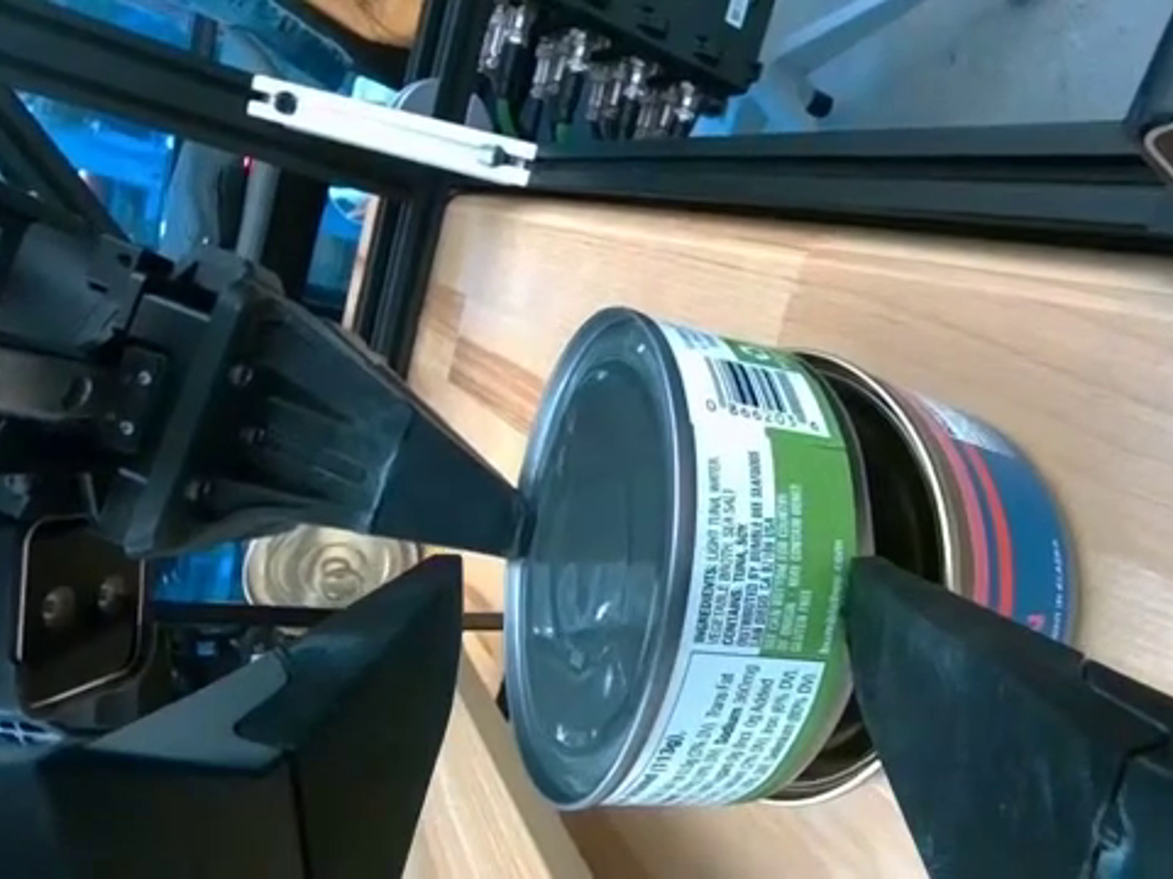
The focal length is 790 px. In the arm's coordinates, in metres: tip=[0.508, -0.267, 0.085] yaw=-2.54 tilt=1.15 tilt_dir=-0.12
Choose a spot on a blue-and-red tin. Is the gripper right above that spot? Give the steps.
Blue-and-red tin: at (983, 528)
Going straight down, the gripper lands at: (674, 587)
Gap right in the picture ~ 0.011 m
Gap up in the picture ~ 0.012 m
Picture right, in the arm's axes = (cos(yaw), sin(yaw)) = (cos(-2.54), sin(-2.54)) = (-0.824, -0.566)
Picture up, in the arm's axes = (-sin(yaw), cos(yaw)) = (0.566, -0.824)
Move = gap right * picture right + gap up * picture up = 0.011 * (-0.824, -0.566) + 0.012 * (0.566, -0.824) = (-0.002, -0.016) m
Goal = tip + move = (0.508, -0.267) + (-0.002, -0.016) = (0.506, -0.283) m
Distance to move = sqrt((-0.002)**2 + (-0.016)**2) = 0.016 m
Lined up (within 0.02 m)? 0.016 < 0.02, so yes
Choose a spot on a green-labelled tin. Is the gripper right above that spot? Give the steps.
Green-labelled tin: at (705, 587)
Going straight down, the gripper lands at: (674, 587)
Gap right in the picture ~ 0.004 m
Gap up in the picture ~ 0.000 m
Picture right, in the arm's axes = (cos(yaw), sin(yaw)) = (cos(-2.54), sin(-2.54)) = (-0.824, -0.566)
Picture up, in the arm's axes = (-sin(yaw), cos(yaw)) = (0.566, -0.824)
Move = gap right * picture right + gap up * picture up = 0.004 * (-0.824, -0.566) + 0.000 * (0.566, -0.824) = (-0.003, -0.002) m
Goal = tip + move = (0.508, -0.267) + (-0.003, -0.002) = (0.505, -0.269) m
Distance to move = sqrt((-0.003)**2 + (-0.002)**2) = 0.004 m
Lined up (within 0.02 m)? 0.004 < 0.02, so yes
